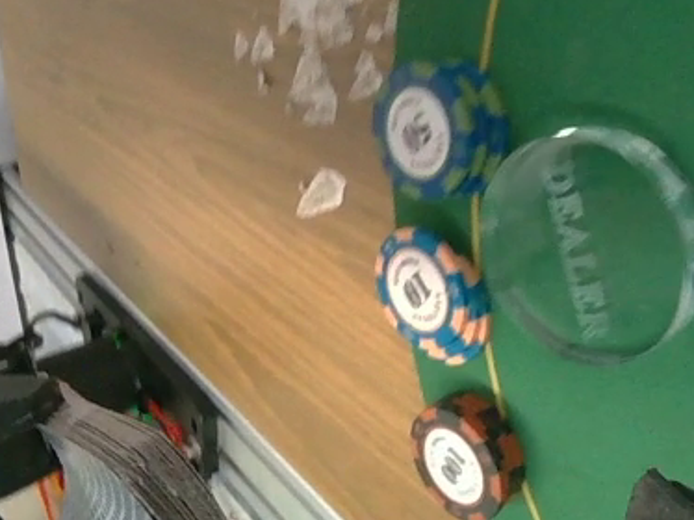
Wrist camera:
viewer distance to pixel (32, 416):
147 mm
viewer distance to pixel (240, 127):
317 mm
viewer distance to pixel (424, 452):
245 mm
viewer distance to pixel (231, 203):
341 mm
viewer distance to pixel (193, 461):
441 mm
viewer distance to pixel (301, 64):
270 mm
